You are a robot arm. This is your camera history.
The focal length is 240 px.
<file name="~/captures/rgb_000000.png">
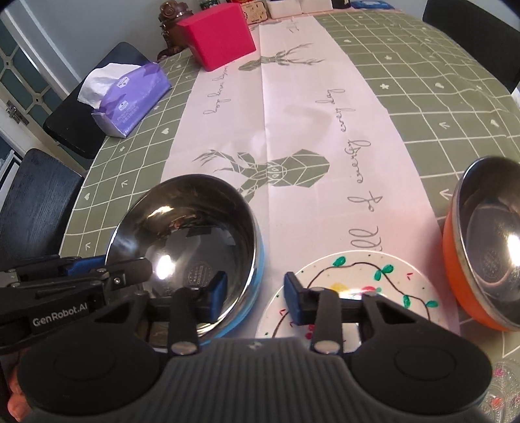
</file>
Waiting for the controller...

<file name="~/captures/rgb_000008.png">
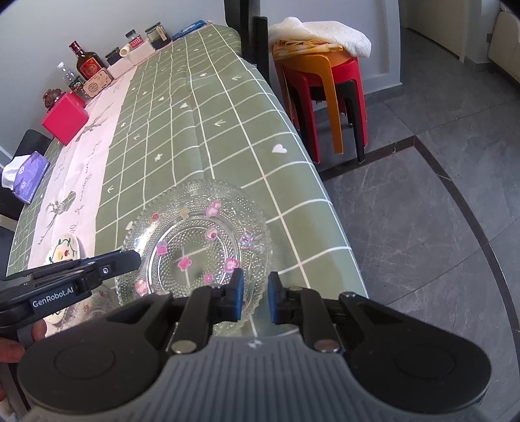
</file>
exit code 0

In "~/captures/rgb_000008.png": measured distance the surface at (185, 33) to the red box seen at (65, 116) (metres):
0.502
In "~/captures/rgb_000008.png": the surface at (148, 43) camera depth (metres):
0.636
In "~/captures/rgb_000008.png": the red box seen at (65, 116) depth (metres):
0.508
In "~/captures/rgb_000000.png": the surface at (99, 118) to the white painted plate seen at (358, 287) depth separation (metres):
0.200
